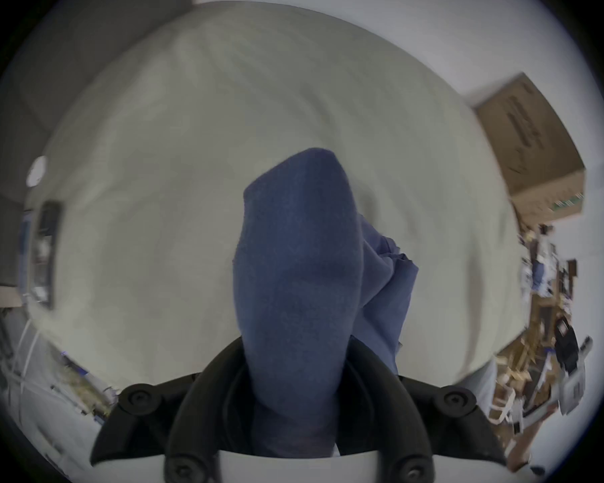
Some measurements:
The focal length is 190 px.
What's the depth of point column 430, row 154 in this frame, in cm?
I'd estimate 29 cm.
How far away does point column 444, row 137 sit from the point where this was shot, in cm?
I'd say 33 cm.
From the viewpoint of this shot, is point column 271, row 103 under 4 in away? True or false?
false
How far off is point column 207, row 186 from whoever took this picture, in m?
Somewhere near 0.18 m.
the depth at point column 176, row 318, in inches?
About 6 in from the camera.
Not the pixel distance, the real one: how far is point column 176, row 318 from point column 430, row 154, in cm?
About 47 cm apart.
